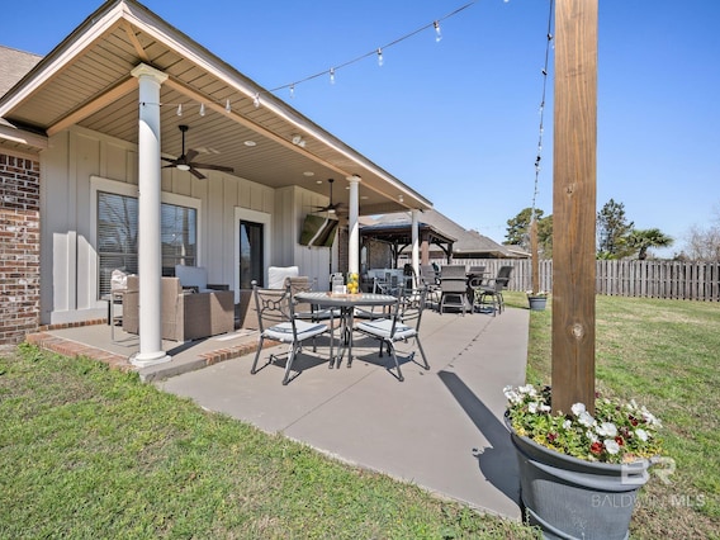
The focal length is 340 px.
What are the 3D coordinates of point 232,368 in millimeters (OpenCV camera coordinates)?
(-1283, 983, 3377)

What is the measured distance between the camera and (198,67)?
3.14 metres

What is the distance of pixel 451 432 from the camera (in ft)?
7.20

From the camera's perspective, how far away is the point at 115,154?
512cm

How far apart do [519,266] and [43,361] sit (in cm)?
1675

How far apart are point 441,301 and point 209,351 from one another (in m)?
5.26

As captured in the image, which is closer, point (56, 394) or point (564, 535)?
point (564, 535)

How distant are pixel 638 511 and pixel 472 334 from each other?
12.8 feet

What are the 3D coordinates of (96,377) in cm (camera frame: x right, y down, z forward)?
(-235, 95, 294)

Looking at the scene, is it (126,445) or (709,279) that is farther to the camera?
(709,279)

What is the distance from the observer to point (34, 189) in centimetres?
419

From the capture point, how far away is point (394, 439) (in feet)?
6.84

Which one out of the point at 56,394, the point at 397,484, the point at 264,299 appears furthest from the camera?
the point at 264,299

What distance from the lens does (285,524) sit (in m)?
1.41

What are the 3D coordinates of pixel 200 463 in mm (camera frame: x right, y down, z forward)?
(-852, 1030, 1789)

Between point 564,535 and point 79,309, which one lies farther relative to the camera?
point 79,309

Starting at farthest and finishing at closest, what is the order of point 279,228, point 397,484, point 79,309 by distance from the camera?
point 279,228, point 79,309, point 397,484

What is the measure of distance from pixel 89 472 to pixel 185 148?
5.27 meters

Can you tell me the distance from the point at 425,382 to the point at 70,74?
4.47m

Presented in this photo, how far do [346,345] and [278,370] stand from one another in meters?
1.03

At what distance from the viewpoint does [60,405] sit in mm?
2451

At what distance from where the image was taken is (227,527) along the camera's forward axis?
1.37 m

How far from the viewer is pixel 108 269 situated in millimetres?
5034
